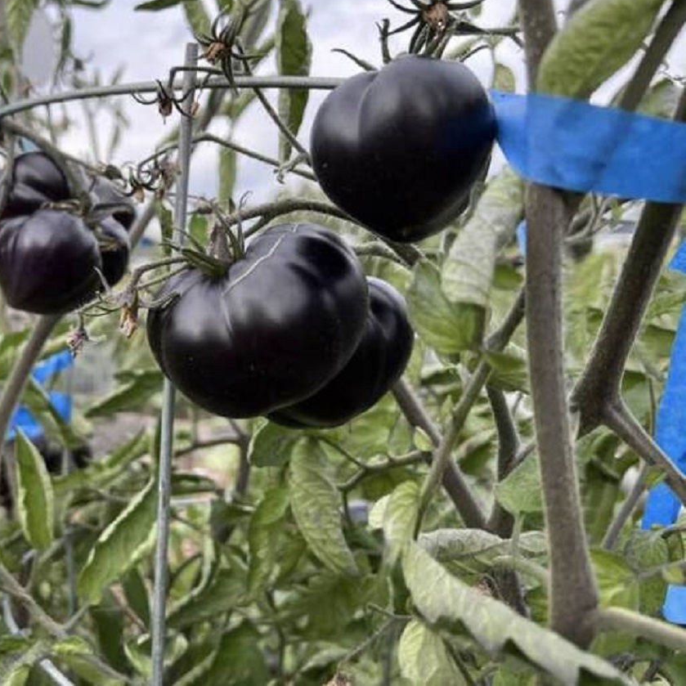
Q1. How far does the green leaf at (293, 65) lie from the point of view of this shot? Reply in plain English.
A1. About 29.9 in from the camera.

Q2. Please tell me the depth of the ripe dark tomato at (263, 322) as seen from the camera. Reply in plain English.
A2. Its depth is about 26.3 in.

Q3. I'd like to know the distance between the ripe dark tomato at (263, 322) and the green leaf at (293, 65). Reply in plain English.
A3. 5.6 in or so.

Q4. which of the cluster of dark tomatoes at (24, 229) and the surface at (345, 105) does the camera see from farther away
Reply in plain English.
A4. Looks like the cluster of dark tomatoes at (24, 229).

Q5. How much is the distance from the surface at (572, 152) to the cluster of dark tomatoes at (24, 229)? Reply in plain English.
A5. Somewhere around 14.3 in.

